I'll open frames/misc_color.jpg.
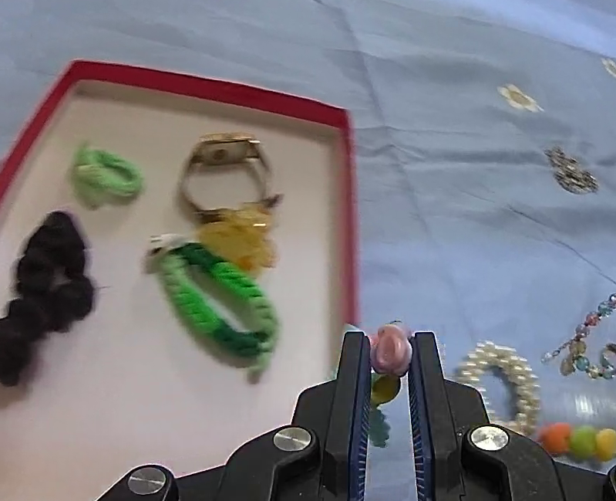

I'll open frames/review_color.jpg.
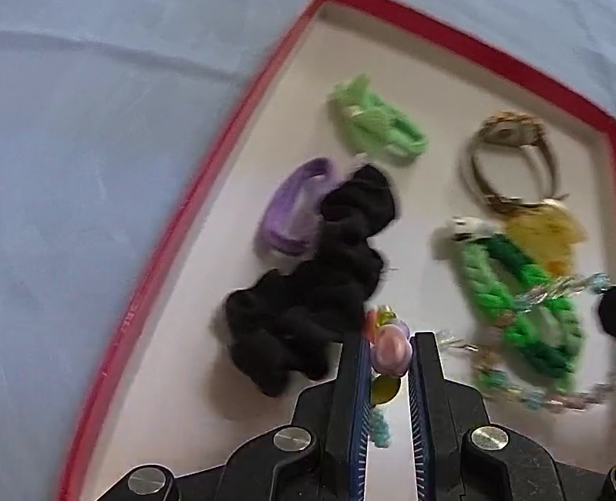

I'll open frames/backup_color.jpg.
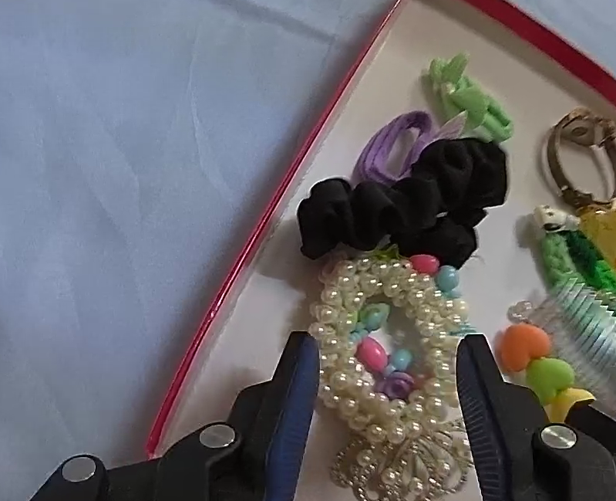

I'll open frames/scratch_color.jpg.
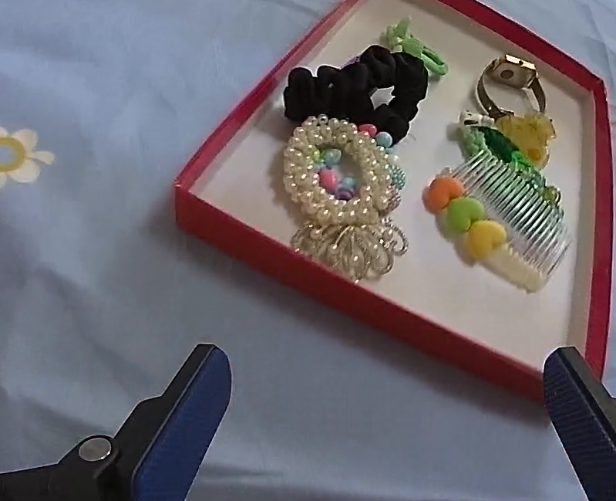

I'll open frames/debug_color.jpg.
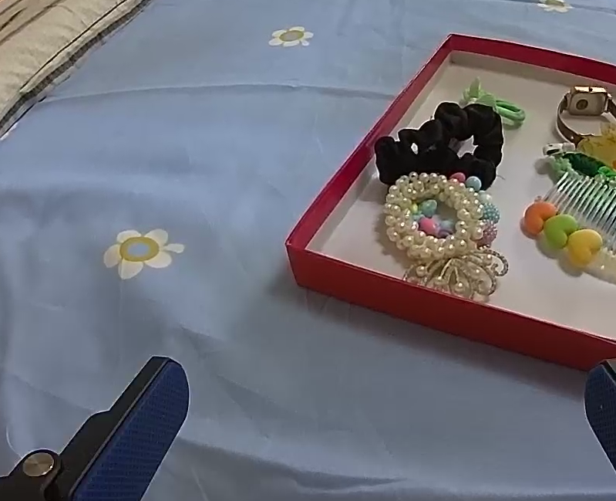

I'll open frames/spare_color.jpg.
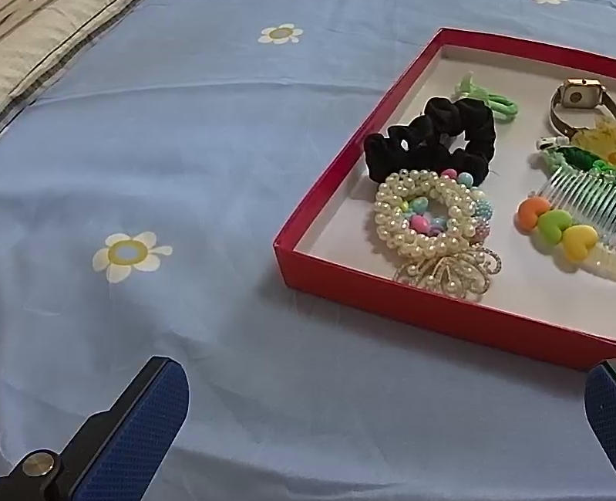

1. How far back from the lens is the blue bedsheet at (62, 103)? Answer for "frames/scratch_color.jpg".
224 millimetres
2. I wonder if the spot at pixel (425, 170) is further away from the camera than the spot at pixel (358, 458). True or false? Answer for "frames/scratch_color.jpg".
true
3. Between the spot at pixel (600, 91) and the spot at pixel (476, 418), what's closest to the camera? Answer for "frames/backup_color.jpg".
the spot at pixel (476, 418)
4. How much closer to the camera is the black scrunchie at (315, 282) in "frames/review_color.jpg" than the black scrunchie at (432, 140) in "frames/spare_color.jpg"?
101 millimetres
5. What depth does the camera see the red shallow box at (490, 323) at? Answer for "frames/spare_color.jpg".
182 millimetres
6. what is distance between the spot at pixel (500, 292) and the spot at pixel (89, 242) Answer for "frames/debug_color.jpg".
246 millimetres
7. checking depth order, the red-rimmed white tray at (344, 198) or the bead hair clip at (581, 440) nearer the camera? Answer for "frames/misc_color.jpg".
the bead hair clip
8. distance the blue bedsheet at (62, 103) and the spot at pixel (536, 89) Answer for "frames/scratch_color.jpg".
321 millimetres
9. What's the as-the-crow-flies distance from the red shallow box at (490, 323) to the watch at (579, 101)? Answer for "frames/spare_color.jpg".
231 millimetres
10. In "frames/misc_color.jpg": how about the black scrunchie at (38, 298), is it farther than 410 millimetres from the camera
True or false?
false
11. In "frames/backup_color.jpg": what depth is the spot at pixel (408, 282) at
157 millimetres
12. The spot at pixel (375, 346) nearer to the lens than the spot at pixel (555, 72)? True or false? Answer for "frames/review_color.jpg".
true
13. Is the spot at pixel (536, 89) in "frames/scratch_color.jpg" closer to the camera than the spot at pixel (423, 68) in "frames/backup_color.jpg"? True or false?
false
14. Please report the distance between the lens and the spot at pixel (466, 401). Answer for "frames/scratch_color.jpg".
197 millimetres
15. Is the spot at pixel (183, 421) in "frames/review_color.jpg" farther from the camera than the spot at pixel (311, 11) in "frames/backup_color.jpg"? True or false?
false
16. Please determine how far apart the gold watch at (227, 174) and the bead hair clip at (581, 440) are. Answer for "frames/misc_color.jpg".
273 millimetres
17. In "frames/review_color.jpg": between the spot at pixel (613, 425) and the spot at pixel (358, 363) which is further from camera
the spot at pixel (613, 425)
